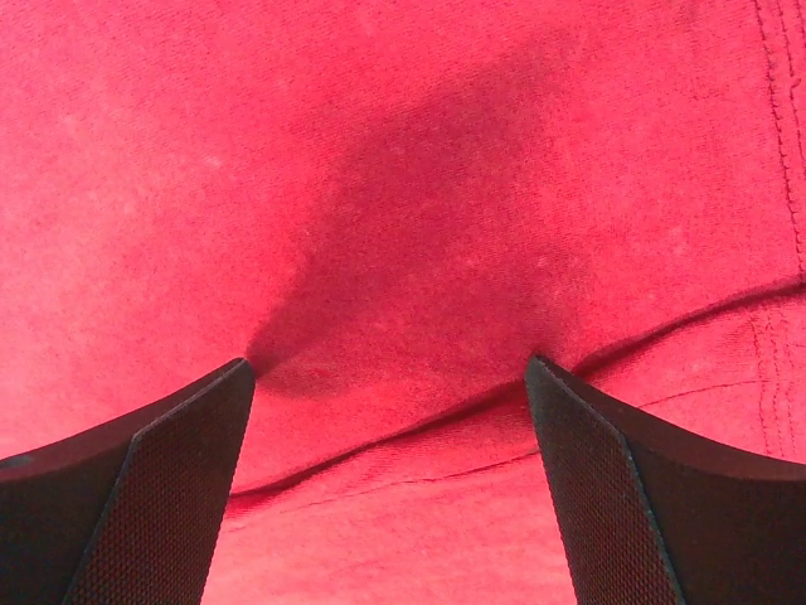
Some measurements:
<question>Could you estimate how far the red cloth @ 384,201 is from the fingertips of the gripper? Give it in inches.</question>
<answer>2.1</answer>
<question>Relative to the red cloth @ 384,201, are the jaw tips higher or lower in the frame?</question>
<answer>lower</answer>
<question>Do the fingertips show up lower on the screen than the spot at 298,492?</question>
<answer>no</answer>
